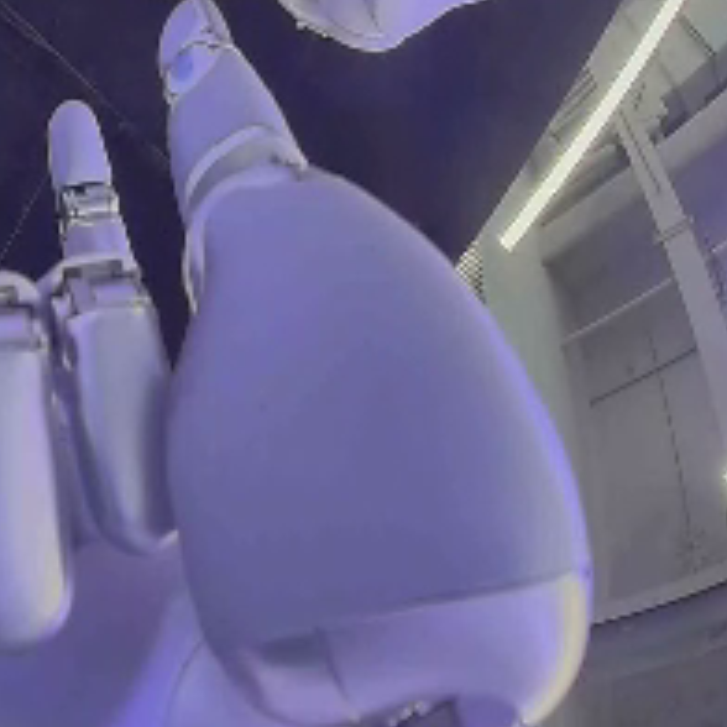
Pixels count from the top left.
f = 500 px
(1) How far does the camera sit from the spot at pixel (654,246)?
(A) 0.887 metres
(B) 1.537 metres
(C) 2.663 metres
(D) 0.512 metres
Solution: C
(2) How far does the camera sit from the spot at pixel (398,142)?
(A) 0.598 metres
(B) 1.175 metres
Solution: B
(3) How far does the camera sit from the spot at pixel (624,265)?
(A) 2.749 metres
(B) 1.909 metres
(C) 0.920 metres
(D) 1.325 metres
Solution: A
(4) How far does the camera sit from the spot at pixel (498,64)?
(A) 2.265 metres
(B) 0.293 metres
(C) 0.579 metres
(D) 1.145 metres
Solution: D
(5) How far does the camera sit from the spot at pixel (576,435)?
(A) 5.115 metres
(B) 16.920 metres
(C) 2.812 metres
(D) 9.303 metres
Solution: C
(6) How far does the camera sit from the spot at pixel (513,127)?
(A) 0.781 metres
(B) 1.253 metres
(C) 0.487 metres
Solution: B
